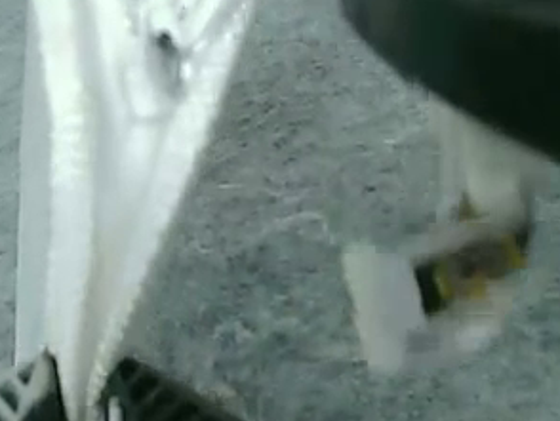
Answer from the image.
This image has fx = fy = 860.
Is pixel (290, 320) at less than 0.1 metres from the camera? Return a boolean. false
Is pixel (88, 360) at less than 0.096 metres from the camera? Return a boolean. false
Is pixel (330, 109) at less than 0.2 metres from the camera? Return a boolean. false
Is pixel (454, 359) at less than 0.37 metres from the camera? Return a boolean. true
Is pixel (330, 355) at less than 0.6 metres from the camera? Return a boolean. true
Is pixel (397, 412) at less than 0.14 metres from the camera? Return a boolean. false
